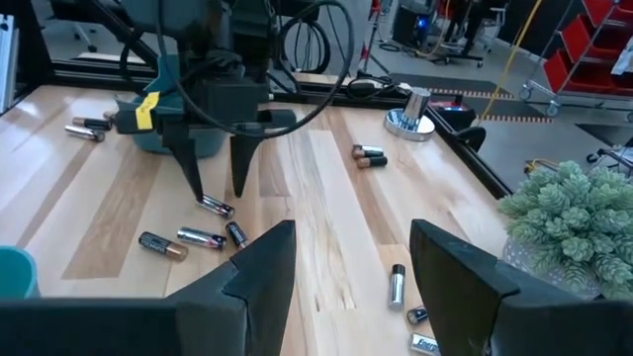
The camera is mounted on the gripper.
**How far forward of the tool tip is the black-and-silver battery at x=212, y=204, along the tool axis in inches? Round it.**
10

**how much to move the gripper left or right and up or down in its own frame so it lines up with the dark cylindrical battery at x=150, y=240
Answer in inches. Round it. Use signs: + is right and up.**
-7, -4

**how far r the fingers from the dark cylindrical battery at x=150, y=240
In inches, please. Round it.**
11

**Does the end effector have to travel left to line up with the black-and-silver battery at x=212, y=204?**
Yes.

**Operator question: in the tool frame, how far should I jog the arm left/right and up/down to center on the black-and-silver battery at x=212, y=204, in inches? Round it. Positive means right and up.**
-5, -4

